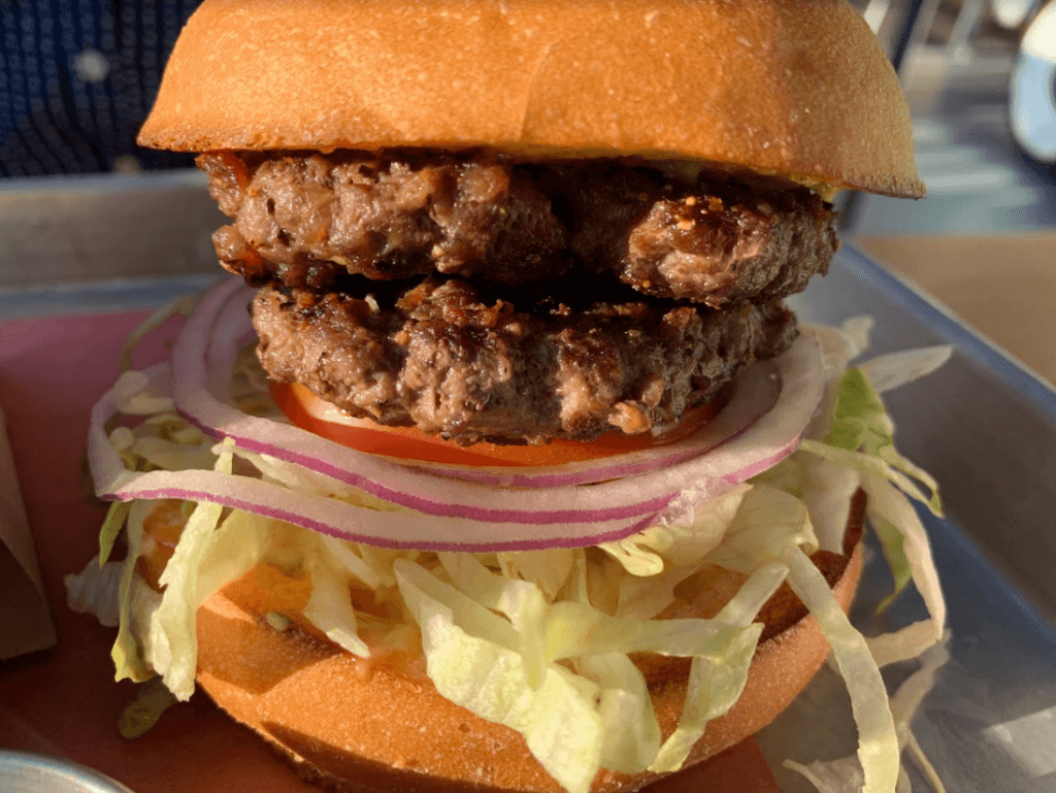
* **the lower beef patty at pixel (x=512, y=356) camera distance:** 16.5 cm
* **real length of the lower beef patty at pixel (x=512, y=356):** 7.7 cm
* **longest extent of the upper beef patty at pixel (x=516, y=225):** 8.8 cm
